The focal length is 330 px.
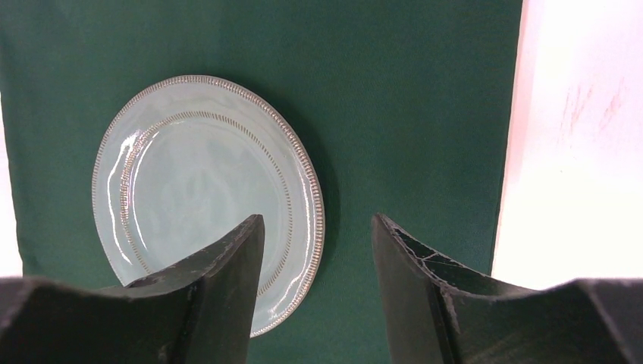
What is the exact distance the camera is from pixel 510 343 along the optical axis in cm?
4.8

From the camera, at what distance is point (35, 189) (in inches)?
13.45

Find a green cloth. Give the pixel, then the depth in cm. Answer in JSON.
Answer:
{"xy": [409, 114], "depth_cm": 22.8}

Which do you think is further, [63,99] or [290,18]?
[63,99]

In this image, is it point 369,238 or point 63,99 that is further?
point 63,99

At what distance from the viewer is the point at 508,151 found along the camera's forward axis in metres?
0.219

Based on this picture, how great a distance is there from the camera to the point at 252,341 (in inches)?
11.53

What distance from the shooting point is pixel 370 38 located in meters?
0.229

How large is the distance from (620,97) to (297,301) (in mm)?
254

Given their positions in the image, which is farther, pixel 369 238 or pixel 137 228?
pixel 137 228

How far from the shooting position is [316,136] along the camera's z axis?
24.9 cm

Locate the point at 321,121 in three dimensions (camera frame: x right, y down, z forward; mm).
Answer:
(1, -46, 247)

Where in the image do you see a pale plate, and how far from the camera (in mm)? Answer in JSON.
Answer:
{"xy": [189, 182], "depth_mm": 282}

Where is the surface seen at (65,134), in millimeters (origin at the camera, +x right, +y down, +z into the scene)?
(-251, -48, 320)

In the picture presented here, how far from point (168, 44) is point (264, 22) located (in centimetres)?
9.0

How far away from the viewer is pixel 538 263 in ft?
0.729

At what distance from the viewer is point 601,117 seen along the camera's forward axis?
202 mm

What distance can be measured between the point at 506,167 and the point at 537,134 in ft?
0.092

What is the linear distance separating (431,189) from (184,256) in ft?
0.717
